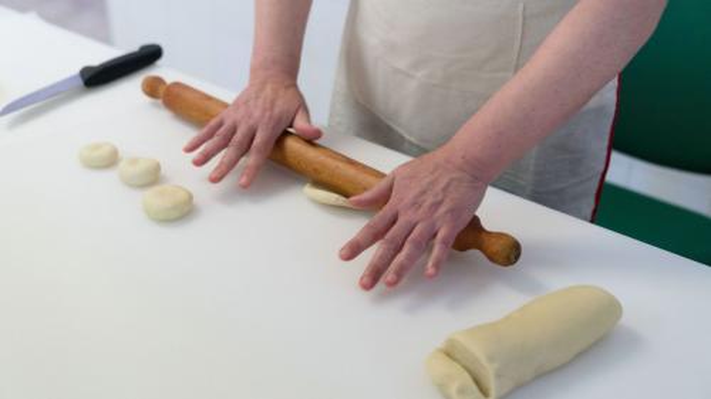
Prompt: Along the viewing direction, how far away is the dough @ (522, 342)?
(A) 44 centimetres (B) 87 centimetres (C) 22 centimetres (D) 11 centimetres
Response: B

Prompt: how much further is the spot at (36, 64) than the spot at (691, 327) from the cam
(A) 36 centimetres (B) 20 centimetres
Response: A

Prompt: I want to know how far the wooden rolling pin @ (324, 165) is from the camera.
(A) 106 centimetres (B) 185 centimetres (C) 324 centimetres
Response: A

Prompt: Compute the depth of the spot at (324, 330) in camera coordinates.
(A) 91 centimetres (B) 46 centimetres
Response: A

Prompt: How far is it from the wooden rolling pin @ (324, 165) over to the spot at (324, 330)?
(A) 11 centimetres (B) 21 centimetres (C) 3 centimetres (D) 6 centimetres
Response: B

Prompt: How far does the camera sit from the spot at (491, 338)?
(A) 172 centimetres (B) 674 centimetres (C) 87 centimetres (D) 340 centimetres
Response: C

